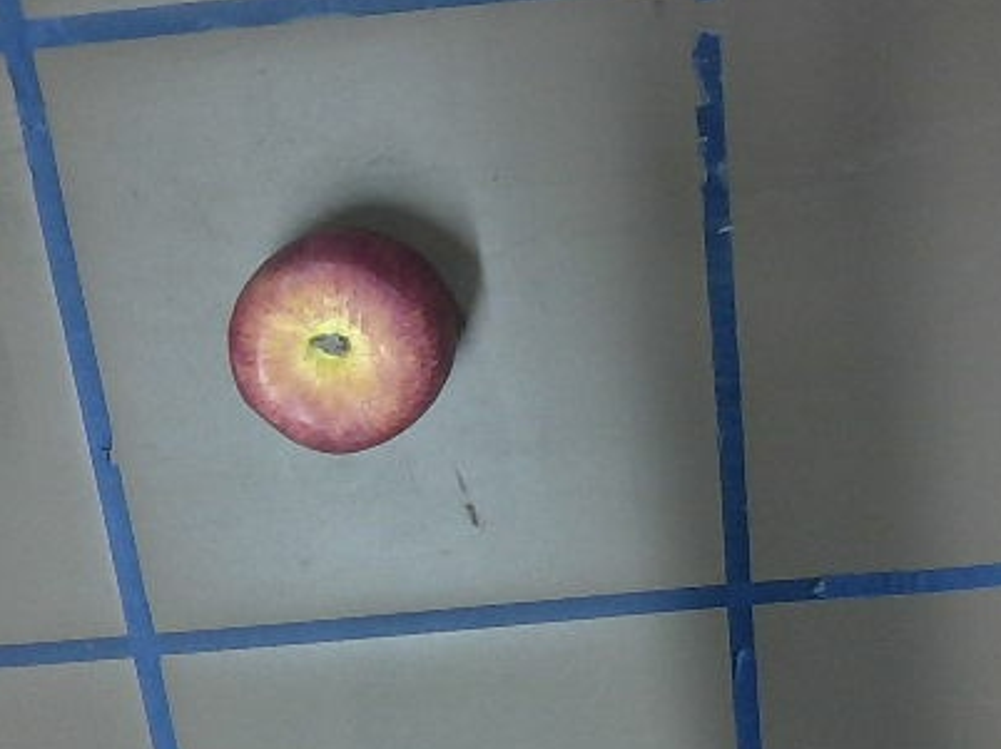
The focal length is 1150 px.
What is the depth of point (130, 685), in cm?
47.6
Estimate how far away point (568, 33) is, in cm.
40.2
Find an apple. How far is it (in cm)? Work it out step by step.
Position in the image: (347, 319)
Endpoints: (270, 424), (414, 252)
Size in the image = √((414 − 270)² + (424 − 252)²) = 224 px
Physical size ≈ 7.5 cm
Depth = focal length × physical size ÷ size in the image = 1150 × 7.5 ÷ 224 = 38.5 cm
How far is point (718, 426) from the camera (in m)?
0.44
